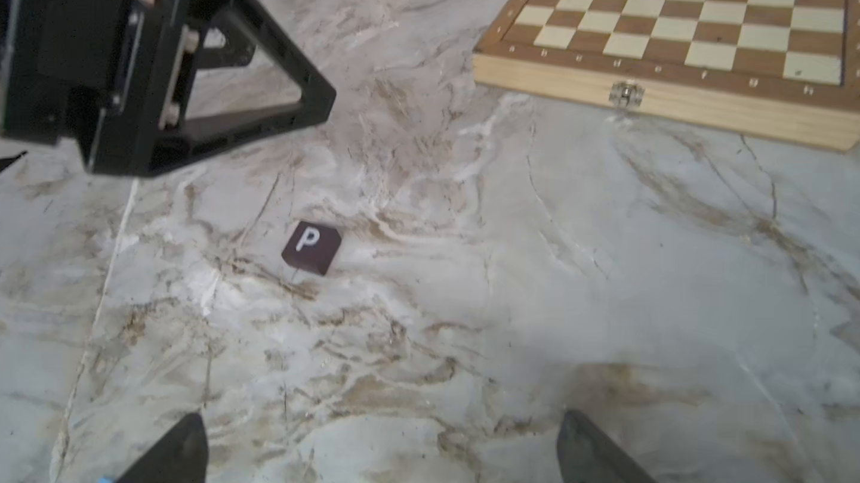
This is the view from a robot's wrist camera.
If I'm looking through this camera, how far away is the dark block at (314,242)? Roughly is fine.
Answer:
The camera is 28cm from the dark block at (314,242).
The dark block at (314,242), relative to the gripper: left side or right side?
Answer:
Left!
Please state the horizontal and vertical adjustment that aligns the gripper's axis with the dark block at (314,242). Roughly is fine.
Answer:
The in-plane displacement from the gripper axis to the dark block at (314,242) amounts to 5cm left and 6cm down.
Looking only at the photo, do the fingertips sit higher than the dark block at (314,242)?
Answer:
No.
